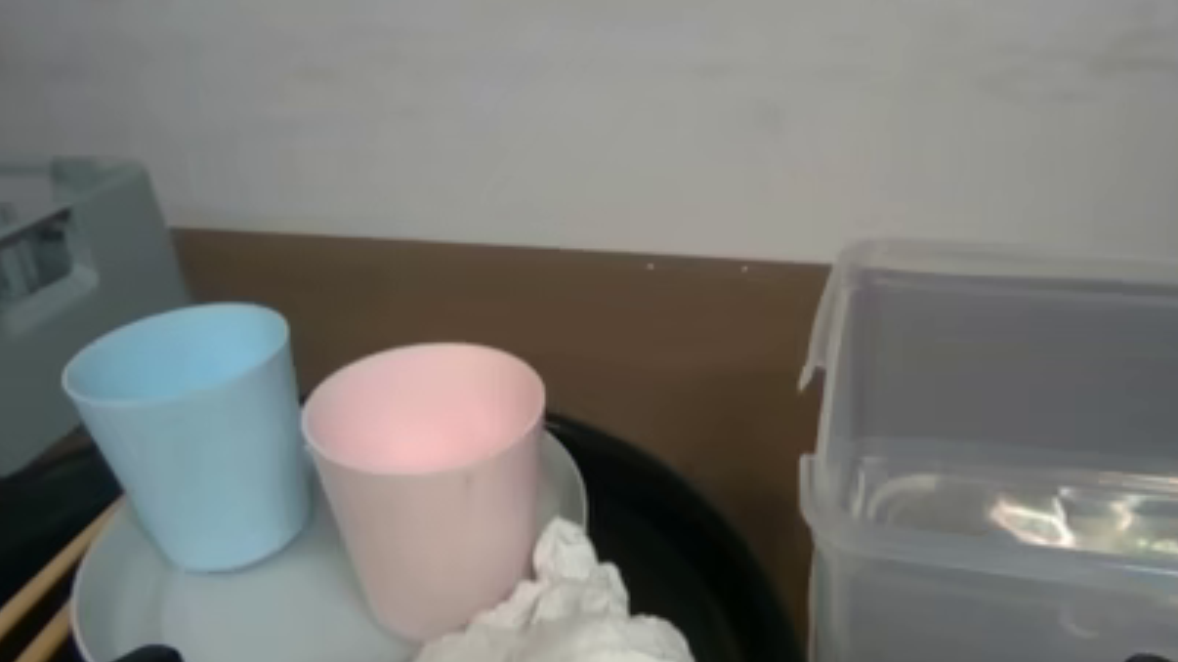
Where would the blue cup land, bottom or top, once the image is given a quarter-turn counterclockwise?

bottom

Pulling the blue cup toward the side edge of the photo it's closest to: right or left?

left

